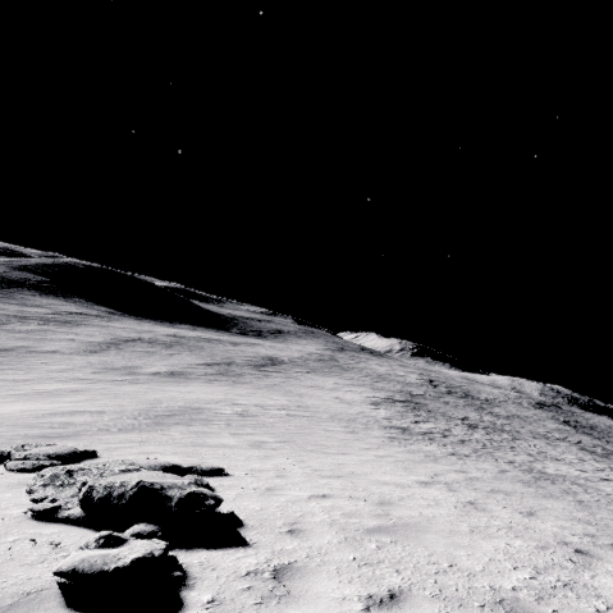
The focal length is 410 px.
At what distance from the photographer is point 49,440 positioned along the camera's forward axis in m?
13.0

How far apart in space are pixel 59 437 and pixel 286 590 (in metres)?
12.6

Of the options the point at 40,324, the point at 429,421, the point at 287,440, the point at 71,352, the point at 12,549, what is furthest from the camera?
the point at 40,324

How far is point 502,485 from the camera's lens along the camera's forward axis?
38.1 feet

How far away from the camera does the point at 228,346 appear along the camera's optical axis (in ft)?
218

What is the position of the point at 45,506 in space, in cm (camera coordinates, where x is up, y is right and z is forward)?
(-268, -349, 592)

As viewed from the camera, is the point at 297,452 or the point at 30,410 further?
the point at 30,410

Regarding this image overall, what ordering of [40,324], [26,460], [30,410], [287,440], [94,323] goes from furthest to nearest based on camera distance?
[94,323]
[40,324]
[30,410]
[287,440]
[26,460]

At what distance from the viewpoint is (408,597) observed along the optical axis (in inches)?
155

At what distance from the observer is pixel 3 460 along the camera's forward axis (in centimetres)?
1001

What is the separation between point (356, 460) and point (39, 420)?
1272 cm

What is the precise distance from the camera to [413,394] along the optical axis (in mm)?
53297

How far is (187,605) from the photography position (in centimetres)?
363

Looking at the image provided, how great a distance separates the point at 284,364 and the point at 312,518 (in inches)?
2049

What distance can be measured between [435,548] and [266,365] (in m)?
49.1

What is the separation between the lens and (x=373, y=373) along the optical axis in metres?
68.5

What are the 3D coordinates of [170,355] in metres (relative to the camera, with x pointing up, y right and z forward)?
(-5.66, -15.65, 49.25)

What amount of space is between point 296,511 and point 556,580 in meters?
3.62

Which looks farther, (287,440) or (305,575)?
(287,440)

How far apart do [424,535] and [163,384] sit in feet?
96.6

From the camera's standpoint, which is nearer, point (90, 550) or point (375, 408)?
point (90, 550)

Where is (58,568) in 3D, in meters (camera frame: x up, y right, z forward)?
(-2.22, -2.09, 3.76)

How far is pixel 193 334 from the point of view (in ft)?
248
